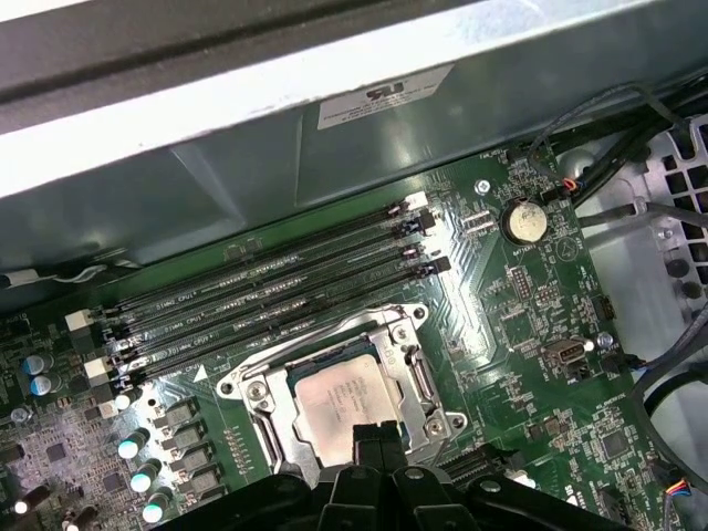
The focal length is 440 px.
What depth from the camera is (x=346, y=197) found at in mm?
202

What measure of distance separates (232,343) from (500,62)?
0.499ft

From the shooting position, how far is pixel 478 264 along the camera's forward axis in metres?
0.215

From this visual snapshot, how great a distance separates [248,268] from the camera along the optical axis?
0.645 ft

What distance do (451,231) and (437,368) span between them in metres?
0.066

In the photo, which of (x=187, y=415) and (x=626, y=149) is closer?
(x=187, y=415)

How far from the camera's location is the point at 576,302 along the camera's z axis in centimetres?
22.2

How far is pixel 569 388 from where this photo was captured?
220 mm

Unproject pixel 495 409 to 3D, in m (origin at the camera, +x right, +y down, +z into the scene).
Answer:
(0.070, 0.068, 0.214)

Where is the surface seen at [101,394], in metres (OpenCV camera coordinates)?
(-0.099, 0.049, 0.171)

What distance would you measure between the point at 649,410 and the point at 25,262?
287 millimetres

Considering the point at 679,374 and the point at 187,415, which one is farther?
the point at 679,374

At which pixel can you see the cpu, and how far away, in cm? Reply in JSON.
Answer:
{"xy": [349, 396], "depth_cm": 19.5}

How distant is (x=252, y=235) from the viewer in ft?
0.652

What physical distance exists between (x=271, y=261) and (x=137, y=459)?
0.103m

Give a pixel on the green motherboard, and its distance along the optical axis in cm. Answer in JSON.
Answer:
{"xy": [520, 366], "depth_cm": 21.6}

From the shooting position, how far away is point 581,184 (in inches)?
9.19

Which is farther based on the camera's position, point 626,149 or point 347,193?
point 626,149

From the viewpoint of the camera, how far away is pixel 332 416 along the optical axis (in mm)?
194
